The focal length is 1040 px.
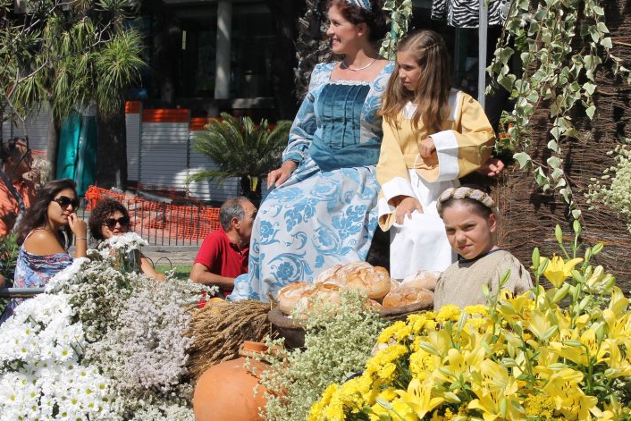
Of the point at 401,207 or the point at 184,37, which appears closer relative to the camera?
the point at 401,207

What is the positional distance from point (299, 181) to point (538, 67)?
1544 millimetres

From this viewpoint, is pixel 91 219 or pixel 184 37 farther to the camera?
pixel 184 37

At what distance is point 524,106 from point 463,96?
508 mm

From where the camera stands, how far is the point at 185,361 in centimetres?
445

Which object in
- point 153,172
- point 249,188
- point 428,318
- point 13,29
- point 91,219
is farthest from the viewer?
point 153,172

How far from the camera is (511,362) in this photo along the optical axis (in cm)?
252

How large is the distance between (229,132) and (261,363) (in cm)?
1175

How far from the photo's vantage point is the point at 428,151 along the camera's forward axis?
469cm

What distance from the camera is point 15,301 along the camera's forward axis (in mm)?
6018

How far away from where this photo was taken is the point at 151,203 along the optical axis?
1796cm

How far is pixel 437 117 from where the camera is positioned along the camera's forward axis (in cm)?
480

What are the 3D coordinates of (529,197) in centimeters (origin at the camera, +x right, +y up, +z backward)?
(93, 5, -446)

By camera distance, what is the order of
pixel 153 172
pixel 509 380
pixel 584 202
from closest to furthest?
pixel 509 380
pixel 584 202
pixel 153 172

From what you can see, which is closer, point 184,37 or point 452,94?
point 452,94

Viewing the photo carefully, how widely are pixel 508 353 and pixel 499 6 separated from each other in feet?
11.0

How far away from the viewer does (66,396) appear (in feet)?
13.6

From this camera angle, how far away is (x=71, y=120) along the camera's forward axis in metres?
21.8

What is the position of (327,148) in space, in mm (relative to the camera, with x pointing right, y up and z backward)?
(63, 321, -5409)

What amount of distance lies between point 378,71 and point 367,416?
2.56 m

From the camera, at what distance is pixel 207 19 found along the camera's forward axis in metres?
25.3

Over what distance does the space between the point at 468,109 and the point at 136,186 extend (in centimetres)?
1808

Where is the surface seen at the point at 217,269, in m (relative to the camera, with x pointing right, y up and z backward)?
(-0.64, -0.39, -6.78)
